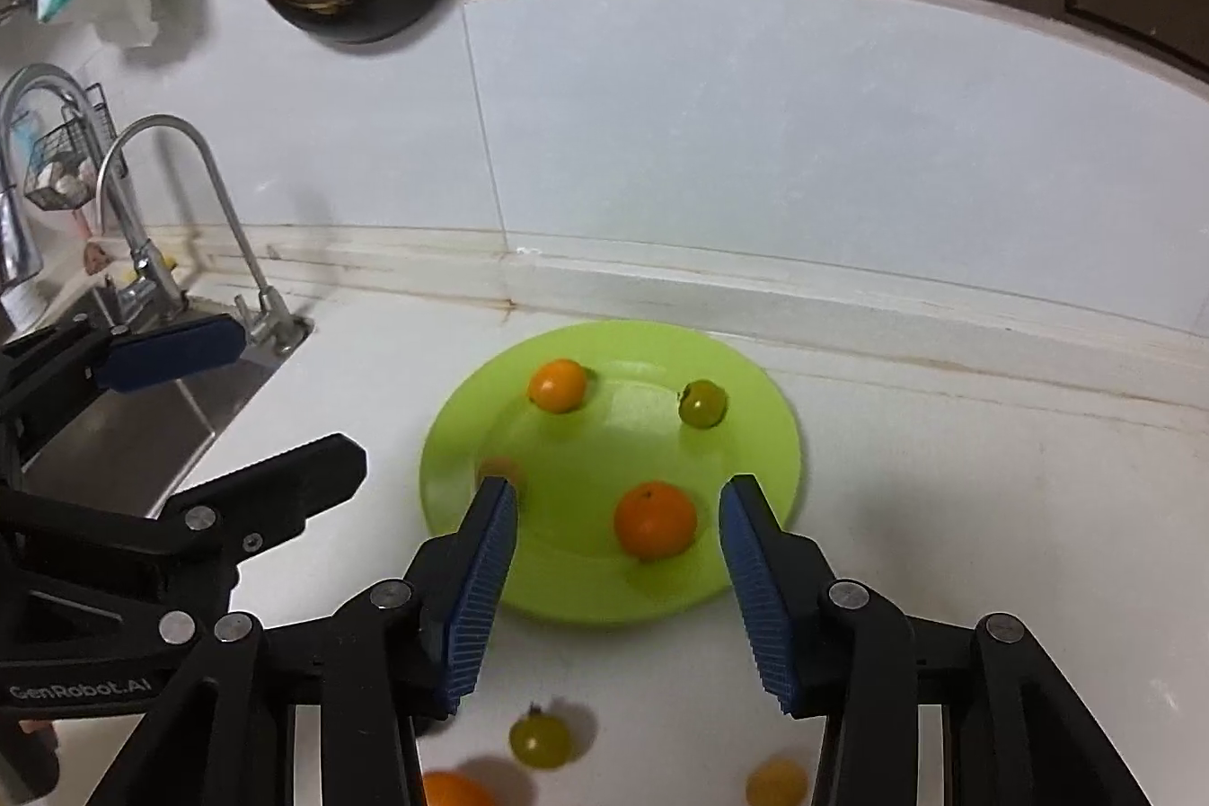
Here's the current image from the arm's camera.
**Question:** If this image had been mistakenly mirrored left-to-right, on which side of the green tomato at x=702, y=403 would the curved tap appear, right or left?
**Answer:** Right

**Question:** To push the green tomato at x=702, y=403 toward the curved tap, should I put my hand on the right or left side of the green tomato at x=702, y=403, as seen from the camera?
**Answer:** Right

